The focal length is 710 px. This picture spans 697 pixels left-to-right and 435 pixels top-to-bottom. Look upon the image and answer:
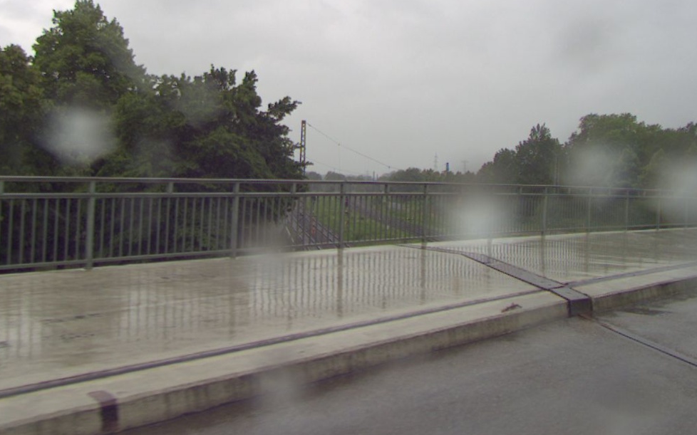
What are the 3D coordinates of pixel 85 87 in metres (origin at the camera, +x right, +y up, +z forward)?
(-17.16, 8.12, 44.13)

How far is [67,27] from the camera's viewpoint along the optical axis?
1789 inches

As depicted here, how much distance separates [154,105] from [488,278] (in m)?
26.8

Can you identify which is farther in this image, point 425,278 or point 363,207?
point 363,207

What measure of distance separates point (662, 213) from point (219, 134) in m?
18.2

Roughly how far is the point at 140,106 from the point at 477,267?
86.6 feet

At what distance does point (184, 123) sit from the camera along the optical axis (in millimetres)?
33153

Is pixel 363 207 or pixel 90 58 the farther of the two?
pixel 90 58

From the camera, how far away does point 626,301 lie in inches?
373

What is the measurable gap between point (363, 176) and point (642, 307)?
16.5 feet

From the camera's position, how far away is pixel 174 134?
35.2 m

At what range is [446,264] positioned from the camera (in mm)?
10762

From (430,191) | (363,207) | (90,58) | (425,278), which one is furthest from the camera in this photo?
(90,58)

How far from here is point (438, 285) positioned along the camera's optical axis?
340 inches

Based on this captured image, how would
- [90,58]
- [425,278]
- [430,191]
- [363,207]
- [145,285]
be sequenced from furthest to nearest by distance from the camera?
[90,58] → [430,191] → [363,207] → [425,278] → [145,285]

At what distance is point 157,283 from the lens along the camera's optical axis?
7756 millimetres

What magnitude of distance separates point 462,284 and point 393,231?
4.63m

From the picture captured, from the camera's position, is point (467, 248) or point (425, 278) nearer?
point (425, 278)

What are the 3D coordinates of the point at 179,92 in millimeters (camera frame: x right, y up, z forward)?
(-8298, 5928, 33830)

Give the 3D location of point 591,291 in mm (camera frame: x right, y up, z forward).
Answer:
(2842, -832, 8918)

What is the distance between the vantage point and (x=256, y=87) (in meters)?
36.5

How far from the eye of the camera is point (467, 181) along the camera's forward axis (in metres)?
15.1

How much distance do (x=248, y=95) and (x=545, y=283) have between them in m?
27.1
